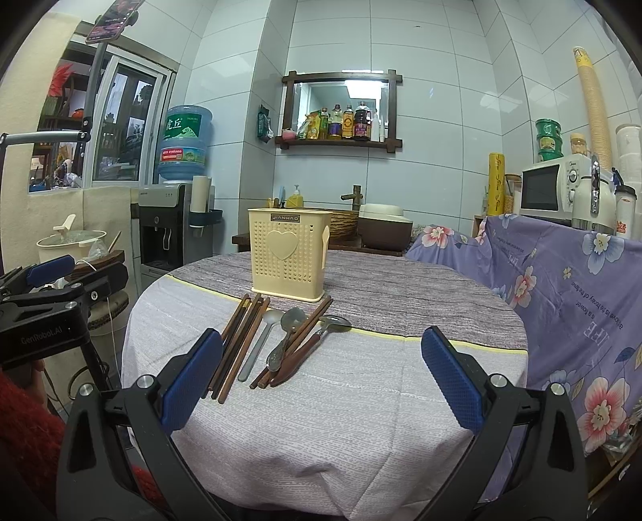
1. For this image, is pixel (438, 104) less than 600 millimetres away from the camera?
nope
2. For this image, is pixel (334, 453) less than 250 millimetres away from the camera?
yep
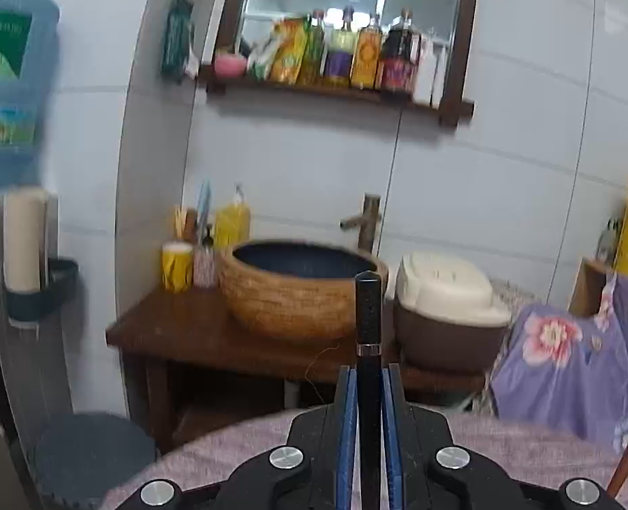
3. For this image, is pixel (611, 173) less than 500 millimetres away from the camera?
nope
4. For this image, is pixel (129, 471) less than 500 millimetres away from the camera?
nope
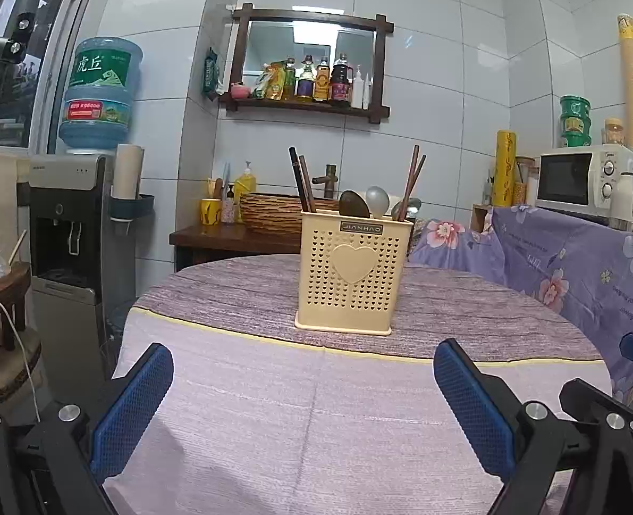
5. For this image, is pixel (289, 402) less than 400 millimetres away from the camera?
yep
6. For this image, is pixel (189, 11) less than 400 millimetres away from the camera?
nope
